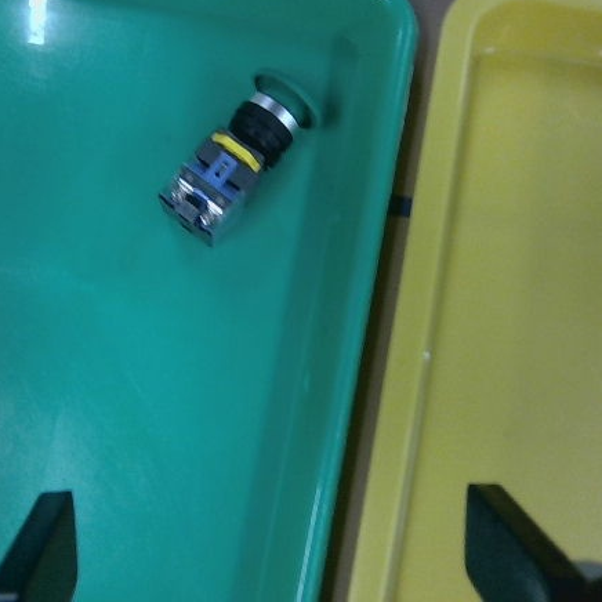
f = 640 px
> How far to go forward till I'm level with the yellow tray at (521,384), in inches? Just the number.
5.2
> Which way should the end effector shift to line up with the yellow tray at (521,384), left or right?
right
